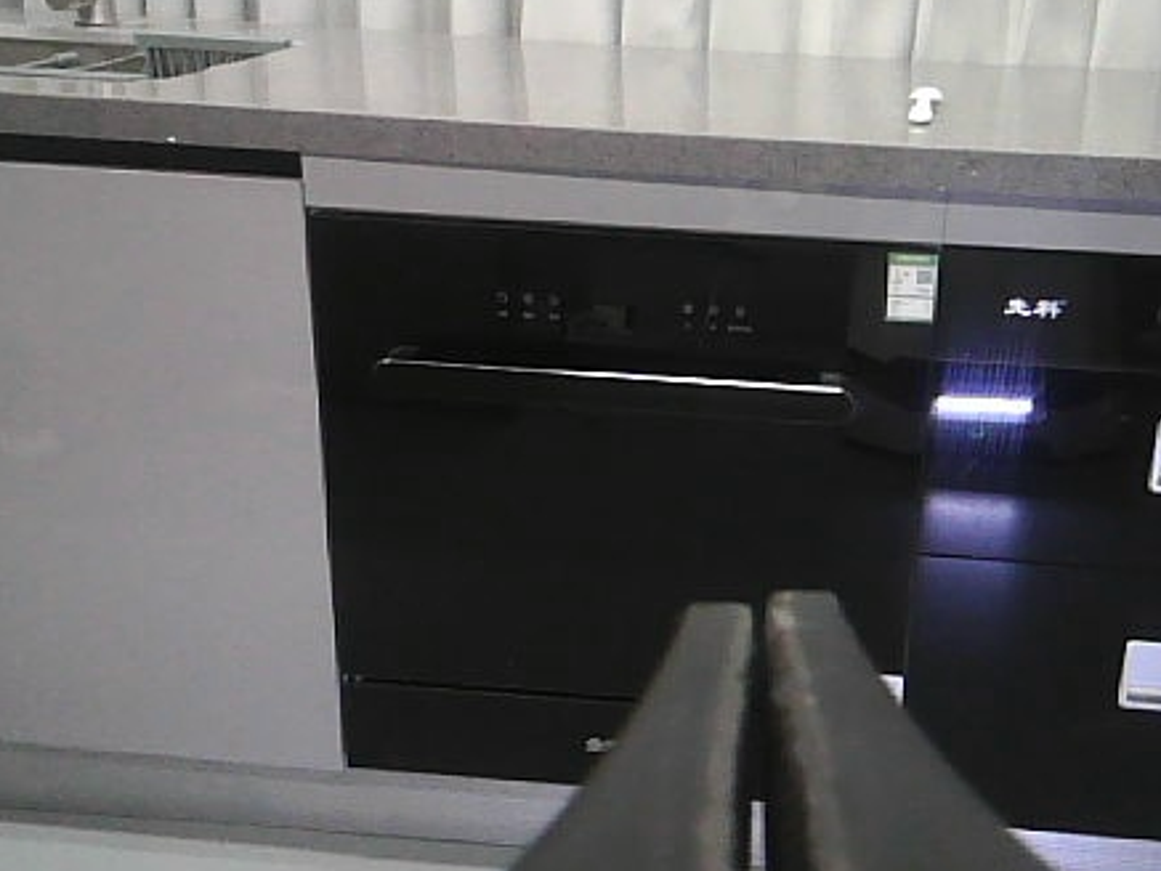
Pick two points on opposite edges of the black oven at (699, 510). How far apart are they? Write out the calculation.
Actual size ≈ 57.0 cm
Edges: (328, 490), (915, 522)
Apparent size = √((915 - 328)² + (522 - 490)²) = 588 px
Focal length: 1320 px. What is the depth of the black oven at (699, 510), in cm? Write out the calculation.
Distance from the camera = focal length × actual size / apparent size = 1320 × 57.0 / 588 = 128.0 cm
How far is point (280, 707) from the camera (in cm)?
140.0
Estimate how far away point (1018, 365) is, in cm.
120.7
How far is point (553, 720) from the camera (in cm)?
138.1
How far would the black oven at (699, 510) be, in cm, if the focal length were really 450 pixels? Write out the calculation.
Distance from the camera = focal length × actual size / apparent size = 450 × 57.0 / 588 = 43.6 cm
